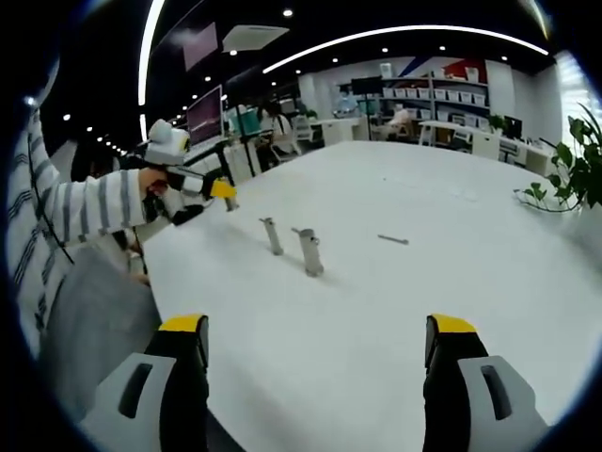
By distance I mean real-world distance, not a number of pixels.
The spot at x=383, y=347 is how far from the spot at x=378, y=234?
0.195 m
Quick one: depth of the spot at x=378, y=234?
0.320 m
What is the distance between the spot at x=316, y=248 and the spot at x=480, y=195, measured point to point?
0.457 m
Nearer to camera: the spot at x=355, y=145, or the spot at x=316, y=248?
the spot at x=316, y=248
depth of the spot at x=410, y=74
3.417 m
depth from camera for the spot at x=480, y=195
0.369 m
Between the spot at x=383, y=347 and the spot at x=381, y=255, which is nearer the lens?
the spot at x=383, y=347
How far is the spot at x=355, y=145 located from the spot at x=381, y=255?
0.867 m
